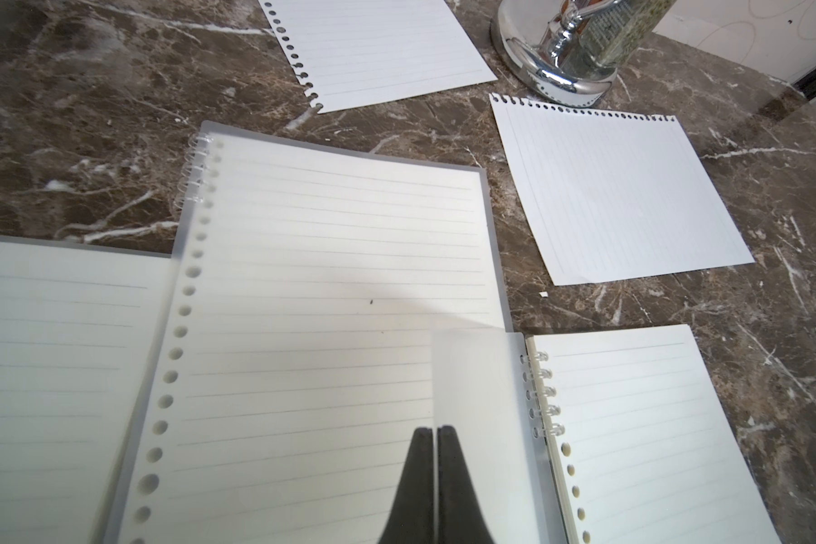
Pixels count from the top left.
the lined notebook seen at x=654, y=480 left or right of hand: right
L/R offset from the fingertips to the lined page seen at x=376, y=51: 47 mm left
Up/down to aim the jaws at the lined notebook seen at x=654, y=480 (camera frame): down
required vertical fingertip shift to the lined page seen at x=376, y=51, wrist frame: 127 mm up
